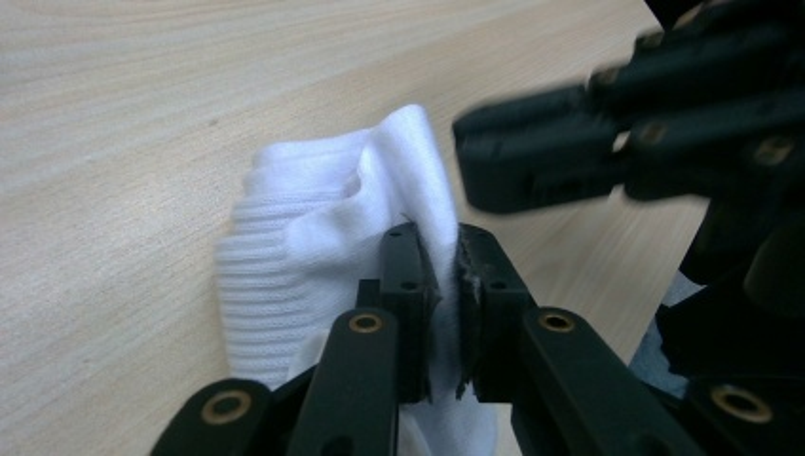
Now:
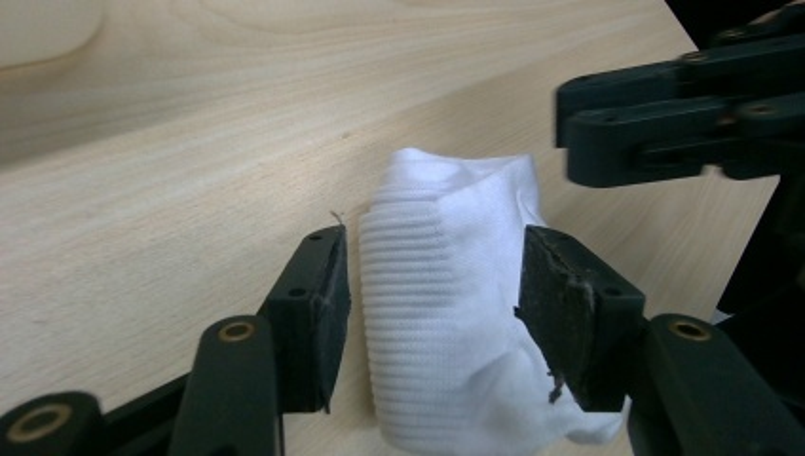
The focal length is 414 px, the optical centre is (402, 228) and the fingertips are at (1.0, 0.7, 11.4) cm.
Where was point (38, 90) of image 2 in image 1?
out of view
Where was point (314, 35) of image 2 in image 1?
[176, 2]
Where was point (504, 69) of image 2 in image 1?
[424, 39]
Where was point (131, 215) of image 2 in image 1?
out of view
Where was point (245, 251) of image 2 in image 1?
[62, 272]
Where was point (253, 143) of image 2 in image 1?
[80, 136]
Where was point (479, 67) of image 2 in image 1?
[394, 37]
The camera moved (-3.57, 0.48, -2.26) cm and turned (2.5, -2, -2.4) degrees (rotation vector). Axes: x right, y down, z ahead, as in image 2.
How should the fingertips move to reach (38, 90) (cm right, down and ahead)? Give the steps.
In image 1: out of view, so can't triangulate
Depth ≈ 12.0 cm
Right of the camera ≈ -10.7 cm
Down from the camera ≈ -4.1 cm
From the fingertips = (right, down, depth) − fingertips = (-10.7, -4.1, 12.0) − (1.0, 0.7, 11.4) = (-11.7, -4.8, 0.6) cm
Would the fingertips close on that exact spot? no
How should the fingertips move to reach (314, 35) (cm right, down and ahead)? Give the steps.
In image 1: (176, 2)
Lens distortion: small
With the camera's turn undone = (176, 2) rotated by (-2.5, 2, 2.4) degrees = (208, 20)
Parallax in x = 208 − 314 = -106 px
Pixels from centre = 208 − 402 = -194 px
Depth = (focal length × move right − pixels from centre × move ahead) / parallax = (414 × (-3.57) − (-194) × (-2.26)) / (-106) = (-1477.98 − 438.44) / (-106) = -1916.42 / (-106) = 18.1 cm
Right of the camera = (x − centre x) × depth / focal length = (314 − 402) × 18.1 / 414 = -3.8 cm
Down from the camera = (y − centre y) × depth / focal length = (35 − 228) × 18.1 / 414 = -8.4 cm
From the fingertips = (right, down, depth) − fingertips = (-3.8, -8.4, 18.1) − (1.0, 0.7, 11.4) = (-4.8, -9.1, 6.7) cm
Would the fingertips close on that exact spot? no
